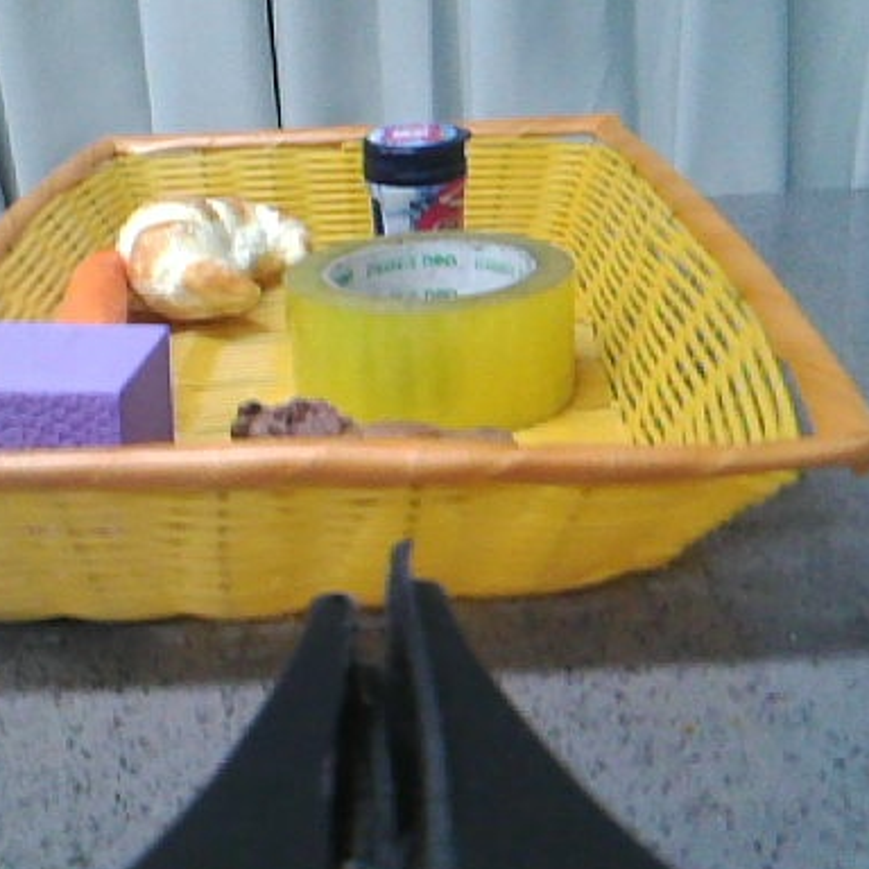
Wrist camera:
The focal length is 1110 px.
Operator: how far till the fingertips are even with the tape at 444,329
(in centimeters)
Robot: 25.9
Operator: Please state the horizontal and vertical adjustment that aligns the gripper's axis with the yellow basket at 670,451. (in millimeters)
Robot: right: 66 / down: 34
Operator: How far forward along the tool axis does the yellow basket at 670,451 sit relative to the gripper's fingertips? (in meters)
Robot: 0.131
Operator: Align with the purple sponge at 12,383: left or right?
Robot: left
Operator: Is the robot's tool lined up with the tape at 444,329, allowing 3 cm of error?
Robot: no
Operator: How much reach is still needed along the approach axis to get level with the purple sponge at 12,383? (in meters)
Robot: 0.173
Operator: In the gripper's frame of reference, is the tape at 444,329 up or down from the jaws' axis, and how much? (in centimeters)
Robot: down: 4.8
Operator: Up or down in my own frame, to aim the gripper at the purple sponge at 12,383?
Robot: down
